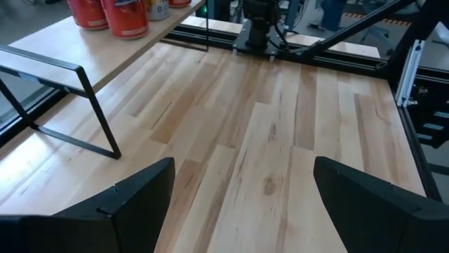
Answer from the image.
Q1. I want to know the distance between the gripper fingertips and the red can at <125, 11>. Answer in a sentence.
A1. The Euclidean distance from the gripper fingertips to the red can at <125, 11> is 35.6 cm.

